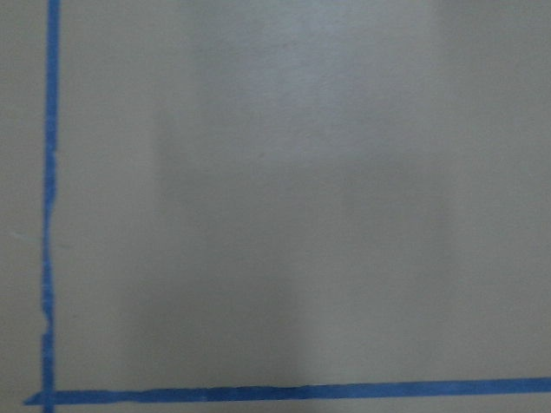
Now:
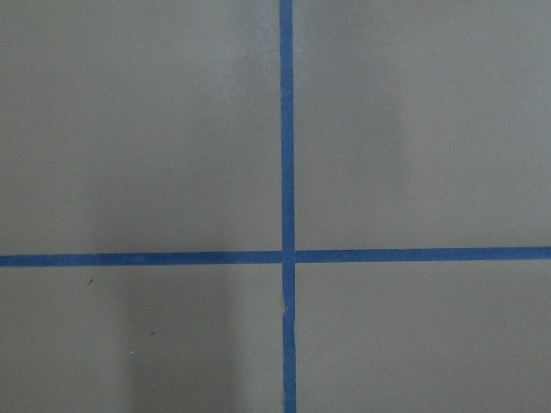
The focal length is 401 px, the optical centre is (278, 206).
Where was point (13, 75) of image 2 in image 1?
[292, 175]
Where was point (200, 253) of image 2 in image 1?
[523, 375]
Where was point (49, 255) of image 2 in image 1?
[343, 381]
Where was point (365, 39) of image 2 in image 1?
out of view
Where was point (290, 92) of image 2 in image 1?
out of view
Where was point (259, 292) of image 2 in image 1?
out of view
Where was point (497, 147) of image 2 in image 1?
out of view
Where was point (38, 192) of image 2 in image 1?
[327, 308]
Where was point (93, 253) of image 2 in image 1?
[395, 378]
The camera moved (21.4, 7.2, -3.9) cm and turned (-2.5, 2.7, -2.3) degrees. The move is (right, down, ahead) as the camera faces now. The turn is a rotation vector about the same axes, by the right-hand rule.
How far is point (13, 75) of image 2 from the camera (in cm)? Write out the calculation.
In image 1: (292, 175)
Lens distortion: small
Without the rotation = (292, 175) rotated by (2.5, -2.7, 2.3) degrees = (275, 158)
Shift in x = 275 − 13 = 262 px
Pixels from centre = 275 − 278 = -3 px
Depth = (focal length × move right − pixels from centre × move ahead) / shift = (401 × 21.4 − (-3) × (-3.9)) / 262 = (8581.4 − 11.7) / 262 = 8569.7 / 262 = 32.7 cm
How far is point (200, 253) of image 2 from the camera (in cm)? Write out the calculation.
In image 1: (523, 375)
Lens distortion: small
Without the rotation = (523, 375) rotated by (2.5, -2.7, 2.3) degrees = (488, 359)
Shift in x = 488 − 200 = 288 px
Pixels from centre = 488 − 278 = 210 px
Depth = (focal length × move right − pixels from centre × move ahead) / shift = (401 × 21.4 − 210 × (-3.9)) / 288 = (8581.4 − (-819)) / 288 = 9400.4 / 288 = 32.6 cm
